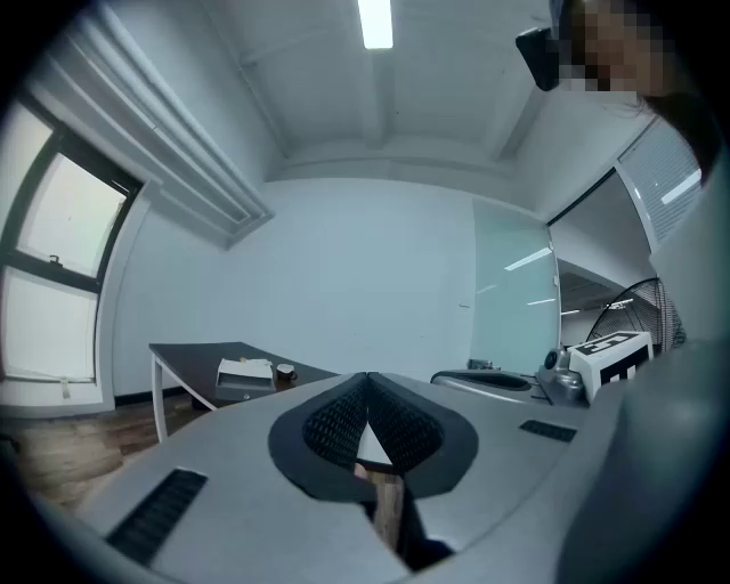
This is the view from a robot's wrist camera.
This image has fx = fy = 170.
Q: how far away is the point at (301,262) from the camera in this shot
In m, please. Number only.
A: 1.50
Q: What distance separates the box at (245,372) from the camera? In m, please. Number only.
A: 0.67
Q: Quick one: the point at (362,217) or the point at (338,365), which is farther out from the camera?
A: point at (362,217)
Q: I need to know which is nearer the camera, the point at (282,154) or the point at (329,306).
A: point at (329,306)
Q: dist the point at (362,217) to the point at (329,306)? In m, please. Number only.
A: 0.87
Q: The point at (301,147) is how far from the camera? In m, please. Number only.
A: 2.10
